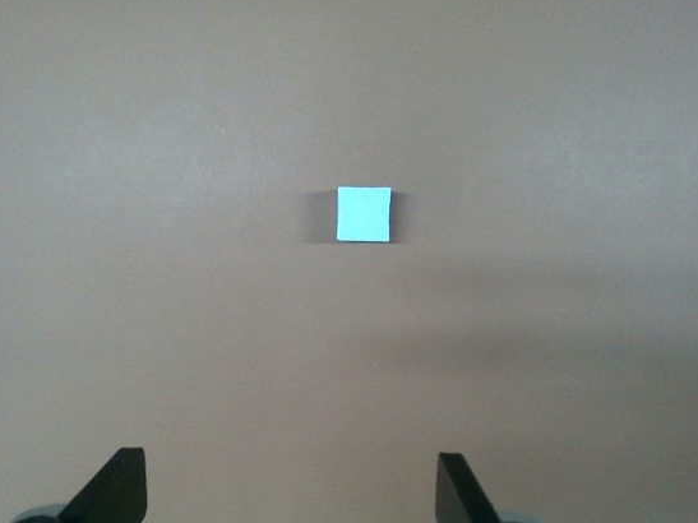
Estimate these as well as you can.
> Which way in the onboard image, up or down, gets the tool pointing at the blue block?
up
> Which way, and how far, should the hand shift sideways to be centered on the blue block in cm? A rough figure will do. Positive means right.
5
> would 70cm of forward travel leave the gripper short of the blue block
No.
